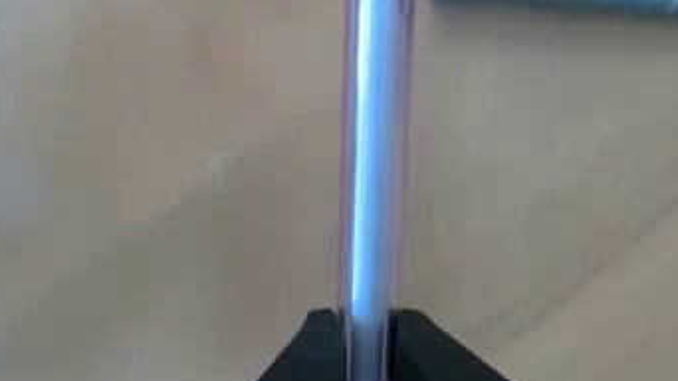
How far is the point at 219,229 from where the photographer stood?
133 mm

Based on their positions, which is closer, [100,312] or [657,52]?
[100,312]

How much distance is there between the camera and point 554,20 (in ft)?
0.48

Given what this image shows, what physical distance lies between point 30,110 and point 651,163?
13.6cm

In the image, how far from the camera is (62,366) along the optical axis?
0.416ft

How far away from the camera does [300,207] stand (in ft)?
0.44

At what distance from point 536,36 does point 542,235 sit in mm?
44

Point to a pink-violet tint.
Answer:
(363, 129)

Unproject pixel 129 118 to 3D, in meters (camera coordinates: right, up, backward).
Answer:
(-0.042, 0.014, -0.129)

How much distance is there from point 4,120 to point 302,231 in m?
0.06

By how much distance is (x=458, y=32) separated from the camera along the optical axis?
0.468ft

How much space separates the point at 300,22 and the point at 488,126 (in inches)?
1.84

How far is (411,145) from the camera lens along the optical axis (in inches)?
5.55

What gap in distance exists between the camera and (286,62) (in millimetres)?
134

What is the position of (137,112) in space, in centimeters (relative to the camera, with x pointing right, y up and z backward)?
(-4.1, 1.6, -12.9)

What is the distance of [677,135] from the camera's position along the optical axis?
0.15 meters
